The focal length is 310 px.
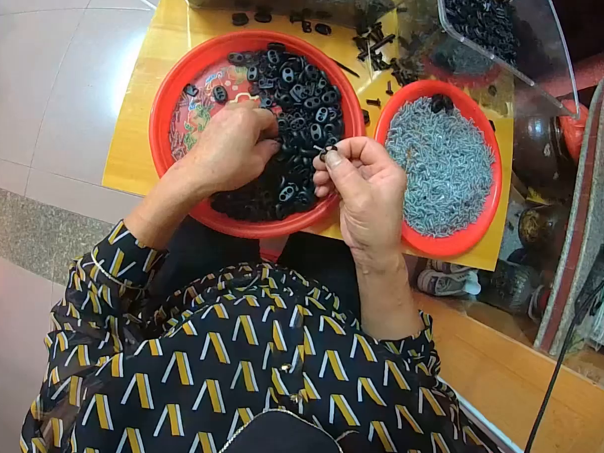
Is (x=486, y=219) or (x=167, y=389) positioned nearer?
(x=167, y=389)

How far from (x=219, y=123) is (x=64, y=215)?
0.82 metres

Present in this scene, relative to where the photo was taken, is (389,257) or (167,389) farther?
(389,257)

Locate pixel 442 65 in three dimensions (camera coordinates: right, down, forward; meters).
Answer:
(0.218, -0.228, 0.373)

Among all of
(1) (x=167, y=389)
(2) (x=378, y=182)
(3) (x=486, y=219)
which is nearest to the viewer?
(1) (x=167, y=389)

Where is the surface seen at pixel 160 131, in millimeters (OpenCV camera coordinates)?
(-155, -106, 302)

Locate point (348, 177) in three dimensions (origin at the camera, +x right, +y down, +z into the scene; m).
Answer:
(0.039, -0.039, 0.250)

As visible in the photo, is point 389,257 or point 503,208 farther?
point 503,208

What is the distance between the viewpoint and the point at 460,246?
41.0 centimetres

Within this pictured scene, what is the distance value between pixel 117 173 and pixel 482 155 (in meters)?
0.50

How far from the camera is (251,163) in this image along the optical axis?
0.883 ft

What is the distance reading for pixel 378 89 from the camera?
366mm

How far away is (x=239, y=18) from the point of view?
1.044ft

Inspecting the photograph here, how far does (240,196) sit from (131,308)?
0.17 metres

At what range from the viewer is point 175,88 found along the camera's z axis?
1.004 ft

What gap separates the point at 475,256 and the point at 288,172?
0.32 meters

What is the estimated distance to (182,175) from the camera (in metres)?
0.25

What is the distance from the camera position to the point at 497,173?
0.40 metres

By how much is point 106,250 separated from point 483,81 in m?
0.56

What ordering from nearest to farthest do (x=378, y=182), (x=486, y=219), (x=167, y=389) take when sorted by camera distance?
(x=167, y=389), (x=378, y=182), (x=486, y=219)

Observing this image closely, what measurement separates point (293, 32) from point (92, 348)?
420 millimetres

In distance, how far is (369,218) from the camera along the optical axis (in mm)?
247

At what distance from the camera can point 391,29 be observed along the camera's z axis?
1.195 feet
